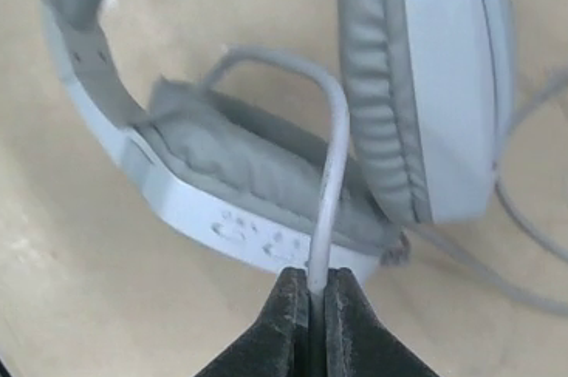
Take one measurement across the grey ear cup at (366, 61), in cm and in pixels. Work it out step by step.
Real span ≈ 2.2 cm
Endpoints: (340, 63), (408, 58)
Span in pixels = √((408 - 340)² + (63 - 58)²) = 68 px
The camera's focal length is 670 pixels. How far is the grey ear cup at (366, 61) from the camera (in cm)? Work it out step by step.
Distance from the camera = focal length × real span / span in pixels = 670 × 2.2 / 68 = 21.7 cm
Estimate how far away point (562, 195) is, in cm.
43.4
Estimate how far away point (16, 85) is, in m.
0.43
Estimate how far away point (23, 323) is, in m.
0.41
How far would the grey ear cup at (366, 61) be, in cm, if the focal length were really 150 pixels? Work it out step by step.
Distance from the camera = focal length × real span / span in pixels = 150 × 2.2 / 68 = 4.9 cm
